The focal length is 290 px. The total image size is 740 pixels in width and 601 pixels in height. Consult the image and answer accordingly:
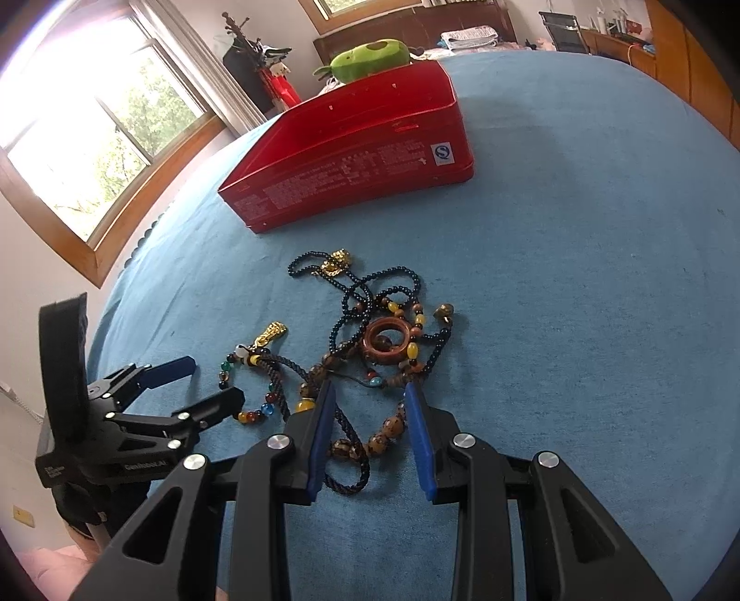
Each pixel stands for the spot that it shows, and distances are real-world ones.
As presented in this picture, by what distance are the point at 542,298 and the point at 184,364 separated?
28.6cm

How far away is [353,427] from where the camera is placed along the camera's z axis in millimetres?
150

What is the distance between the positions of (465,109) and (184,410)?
417mm

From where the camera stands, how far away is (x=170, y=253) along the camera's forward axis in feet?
1.380

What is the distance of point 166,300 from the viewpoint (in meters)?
0.330

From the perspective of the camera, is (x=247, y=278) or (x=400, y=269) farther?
(x=247, y=278)

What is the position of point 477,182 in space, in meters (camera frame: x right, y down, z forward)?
(0.088, -0.108, 0.202)

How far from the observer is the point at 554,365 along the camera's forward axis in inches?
4.80

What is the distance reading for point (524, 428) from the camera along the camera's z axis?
0.115m

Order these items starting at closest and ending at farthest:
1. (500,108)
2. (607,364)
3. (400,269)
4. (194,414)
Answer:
(607,364) < (194,414) < (400,269) < (500,108)

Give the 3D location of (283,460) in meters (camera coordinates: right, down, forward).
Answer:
(-0.024, 0.041, 0.070)

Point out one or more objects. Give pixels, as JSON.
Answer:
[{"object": "green plush toy", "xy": [370, 58]}]

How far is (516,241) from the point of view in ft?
0.537

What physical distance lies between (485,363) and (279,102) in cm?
262.7

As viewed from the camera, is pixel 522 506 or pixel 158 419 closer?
pixel 522 506

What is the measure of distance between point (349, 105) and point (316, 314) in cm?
34.2

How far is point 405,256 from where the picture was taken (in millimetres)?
193

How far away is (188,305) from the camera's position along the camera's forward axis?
29.1 centimetres
